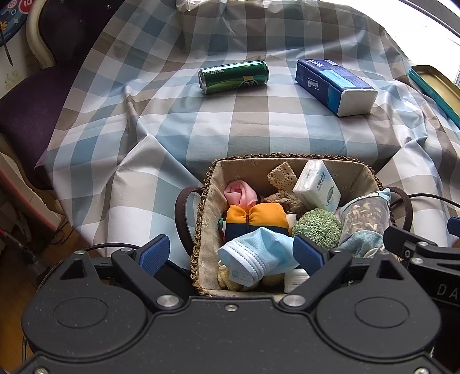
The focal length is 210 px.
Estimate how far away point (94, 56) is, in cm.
43.2
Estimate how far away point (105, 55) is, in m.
0.456
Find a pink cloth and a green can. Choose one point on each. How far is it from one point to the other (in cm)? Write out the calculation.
Pink cloth: at (240, 194), depth ≈ 29.1 cm
Green can: at (234, 76), depth ≈ 39.4 cm
Difference in the image plane ≈ 23.4 cm
Depth difference = 39.4 − 29.1 = 10.3 cm
Distance = √(difference in the image plane² + depth difference²) = √(23.4² + 10.3²) = 25.6 cm
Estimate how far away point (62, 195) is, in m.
0.340
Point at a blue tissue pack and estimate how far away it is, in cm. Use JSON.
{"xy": [335, 83], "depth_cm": 31.9}
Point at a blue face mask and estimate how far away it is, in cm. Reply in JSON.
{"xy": [253, 253], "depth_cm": 18.4}
